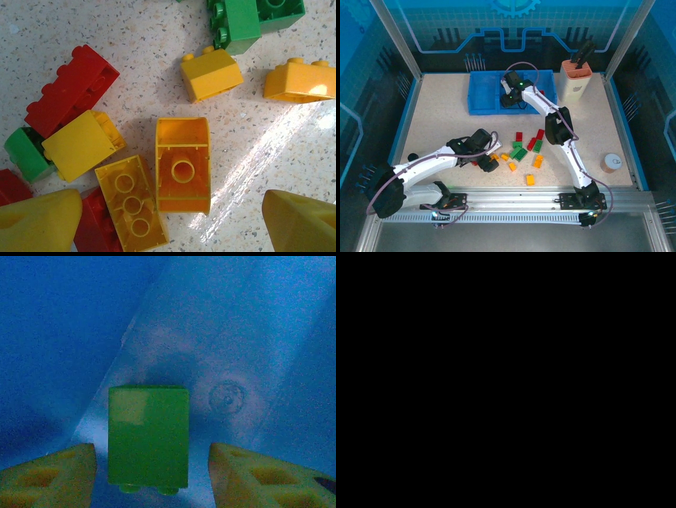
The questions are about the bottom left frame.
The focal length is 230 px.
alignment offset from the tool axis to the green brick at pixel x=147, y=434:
left: 0.2 centimetres, up: 1.1 centimetres
